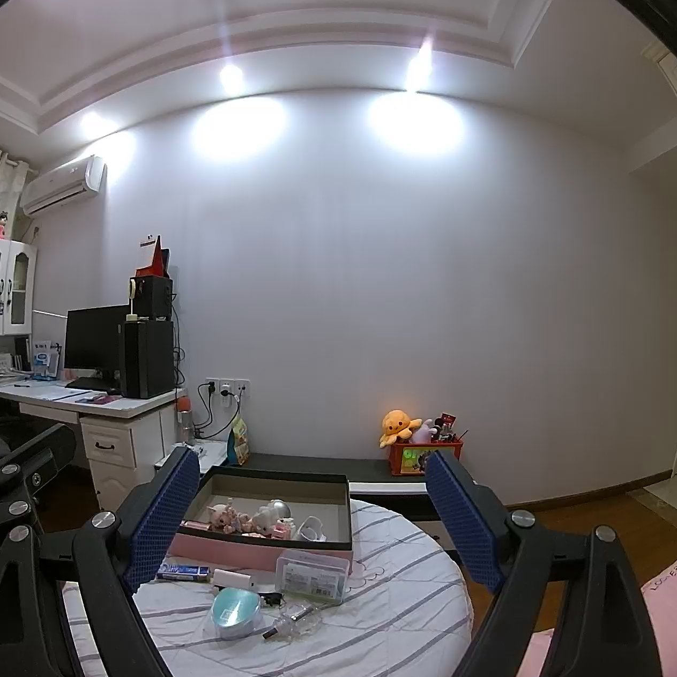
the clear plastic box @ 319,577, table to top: 55 millimetres
